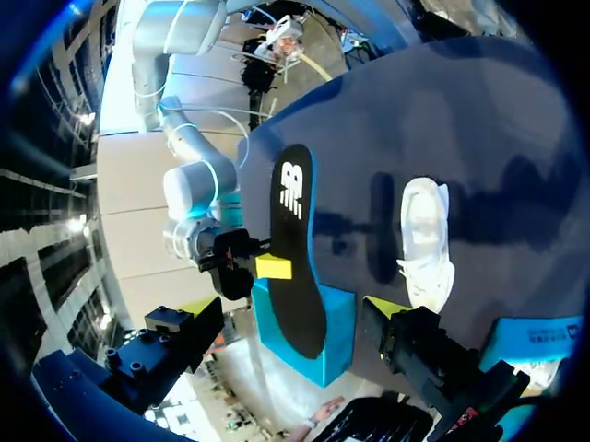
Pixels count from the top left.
distance to the spot at pixel (318, 273) minus distance to the spot at pixel (340, 114):
14.3 centimetres
the spot at pixel (257, 106) range from camera:
215.2 centimetres
the spot at pixel (340, 114) to the spot at pixel (232, 130) dist:
193.0 centimetres
the spot at pixel (232, 130) distance to camera:
201.1 centimetres
range to the spot at pixel (129, 248):
152.5 centimetres
the spot at pixel (421, 274) observed depth:
26.6 centimetres
3D dist the spot at pixel (129, 248) to the spot at pixel (357, 180):
220.8 centimetres
measured distance the spot at pixel (421, 274) to the spot at pixel (257, 106):
258.0 centimetres
